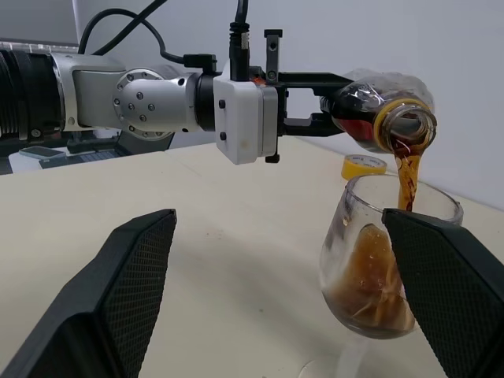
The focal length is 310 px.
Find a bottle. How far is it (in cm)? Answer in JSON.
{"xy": [380, 108], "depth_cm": 17.0}
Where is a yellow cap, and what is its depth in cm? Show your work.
Location: (356, 164)
Opposite edges: (342, 168), (385, 163)
Size in pixels = √((385 − 342)² + (168 − 163)²) = 43 px
True size ≈ 8.4 cm
Distance = focal length × true size / size in pixels = 310 × 8.4 / 43 = 60.6 cm
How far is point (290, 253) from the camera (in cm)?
38.1
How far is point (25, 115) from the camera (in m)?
0.213
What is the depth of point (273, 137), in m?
0.198
